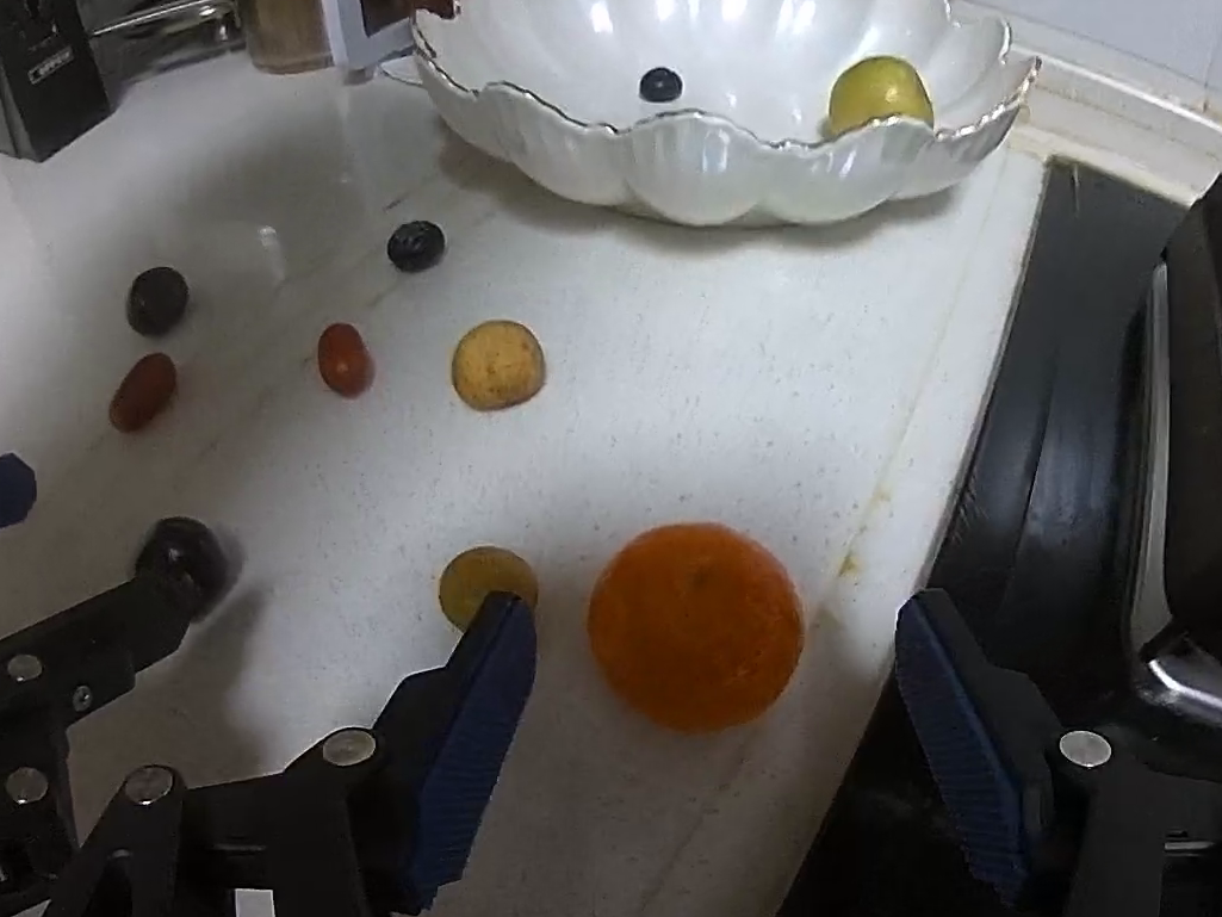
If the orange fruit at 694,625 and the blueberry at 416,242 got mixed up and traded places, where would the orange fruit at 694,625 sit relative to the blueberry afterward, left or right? left
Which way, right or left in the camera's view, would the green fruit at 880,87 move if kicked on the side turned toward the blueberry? right
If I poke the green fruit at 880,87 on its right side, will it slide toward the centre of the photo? yes
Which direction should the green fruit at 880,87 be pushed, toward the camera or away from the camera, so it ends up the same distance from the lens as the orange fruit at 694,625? toward the camera
